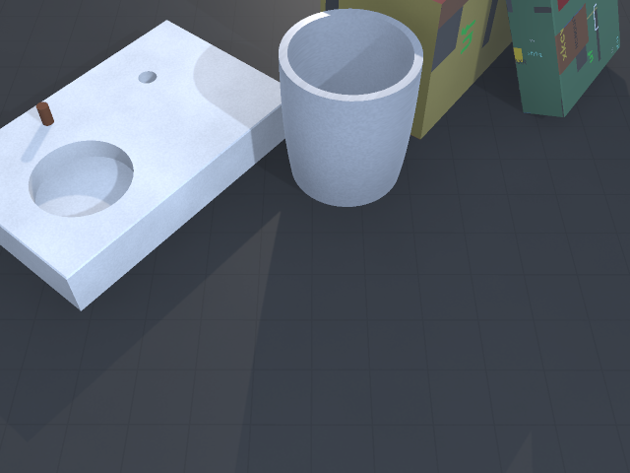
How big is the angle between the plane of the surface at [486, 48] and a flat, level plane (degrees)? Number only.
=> 90
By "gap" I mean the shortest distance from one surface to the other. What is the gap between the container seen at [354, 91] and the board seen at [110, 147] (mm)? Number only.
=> 5
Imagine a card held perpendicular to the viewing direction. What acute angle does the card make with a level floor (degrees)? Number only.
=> 38
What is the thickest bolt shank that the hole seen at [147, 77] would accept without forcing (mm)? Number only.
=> 8
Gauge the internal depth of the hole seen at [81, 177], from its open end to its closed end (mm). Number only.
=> 9
